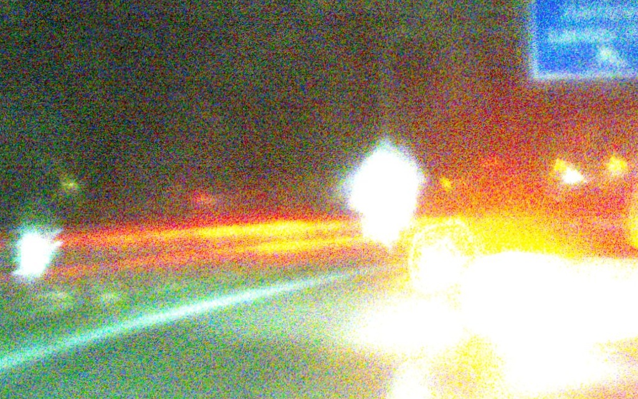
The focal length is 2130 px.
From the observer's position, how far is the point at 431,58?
61453 millimetres

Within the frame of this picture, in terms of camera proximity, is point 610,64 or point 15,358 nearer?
point 15,358

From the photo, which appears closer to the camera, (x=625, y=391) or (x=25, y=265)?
(x=625, y=391)

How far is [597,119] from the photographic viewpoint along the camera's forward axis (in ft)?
200

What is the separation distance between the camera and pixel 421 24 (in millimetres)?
61918

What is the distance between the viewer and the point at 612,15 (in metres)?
60.8

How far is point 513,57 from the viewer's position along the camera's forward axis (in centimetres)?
6132

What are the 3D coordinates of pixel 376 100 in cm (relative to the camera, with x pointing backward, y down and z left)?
(-6197, -286, -166)

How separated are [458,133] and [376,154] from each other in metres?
2.44

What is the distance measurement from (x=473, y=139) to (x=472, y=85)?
1559 millimetres

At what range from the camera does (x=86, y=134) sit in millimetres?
48971

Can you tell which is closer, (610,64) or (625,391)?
(625,391)

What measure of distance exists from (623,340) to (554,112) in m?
46.8

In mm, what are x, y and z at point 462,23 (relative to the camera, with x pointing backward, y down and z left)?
(-61571, -5016, -4122)

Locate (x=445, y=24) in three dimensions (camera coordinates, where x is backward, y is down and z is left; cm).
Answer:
(-6186, -501, -363)

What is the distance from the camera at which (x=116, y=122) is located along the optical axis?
4953cm

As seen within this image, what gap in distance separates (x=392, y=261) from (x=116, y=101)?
15.1m

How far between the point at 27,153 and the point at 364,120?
916 inches

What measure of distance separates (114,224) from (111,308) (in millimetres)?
21688

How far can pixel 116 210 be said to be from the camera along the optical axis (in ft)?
160

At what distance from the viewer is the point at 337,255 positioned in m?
62.0

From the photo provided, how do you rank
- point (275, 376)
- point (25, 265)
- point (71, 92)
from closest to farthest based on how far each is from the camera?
1. point (275, 376)
2. point (25, 265)
3. point (71, 92)

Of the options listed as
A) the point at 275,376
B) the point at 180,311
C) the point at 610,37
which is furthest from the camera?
the point at 610,37
